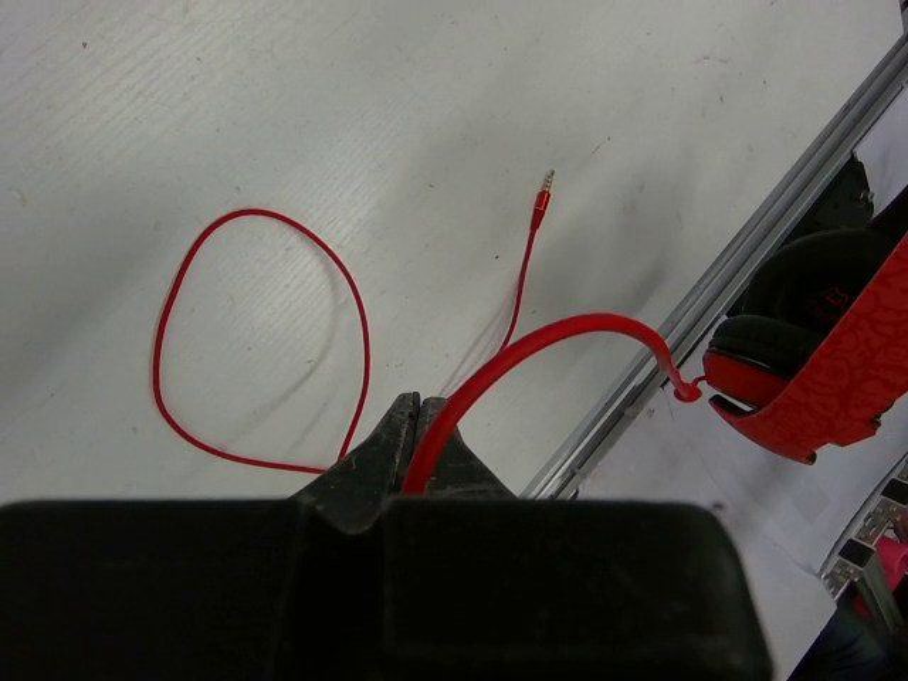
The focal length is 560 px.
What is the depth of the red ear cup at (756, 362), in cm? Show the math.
Actual span ≈ 4.3 cm
Edge pixels: (741, 402), (774, 320)
Span in pixels = √((774 - 741)² + (402 - 320)²) = 88 px
Depth = focal length × actual span / span in pixels = 560 × 4.3 / 88 = 27.4 cm
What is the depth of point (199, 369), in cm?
29.0
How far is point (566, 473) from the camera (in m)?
0.445
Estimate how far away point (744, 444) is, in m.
0.563
